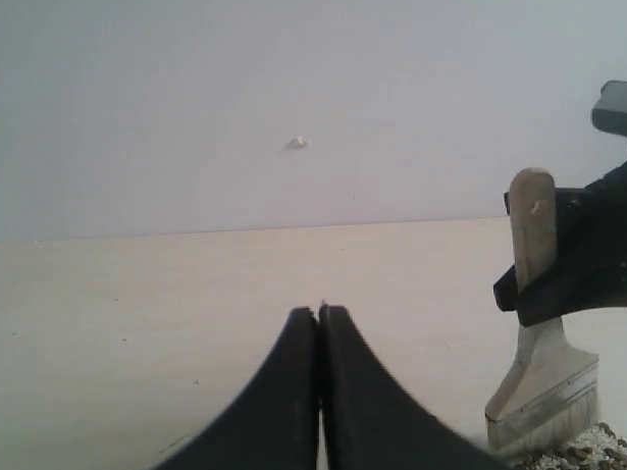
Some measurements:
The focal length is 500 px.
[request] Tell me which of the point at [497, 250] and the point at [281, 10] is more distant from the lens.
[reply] The point at [497, 250].
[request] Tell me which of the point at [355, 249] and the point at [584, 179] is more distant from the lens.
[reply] The point at [584, 179].
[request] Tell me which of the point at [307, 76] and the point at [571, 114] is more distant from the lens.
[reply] The point at [571, 114].
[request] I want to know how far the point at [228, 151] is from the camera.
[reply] Approximately 64.3cm.
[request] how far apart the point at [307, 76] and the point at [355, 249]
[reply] Approximately 22.9cm.
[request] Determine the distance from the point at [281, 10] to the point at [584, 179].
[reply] Approximately 52.9cm.
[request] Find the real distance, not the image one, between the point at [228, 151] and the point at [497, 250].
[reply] Approximately 37.9cm.
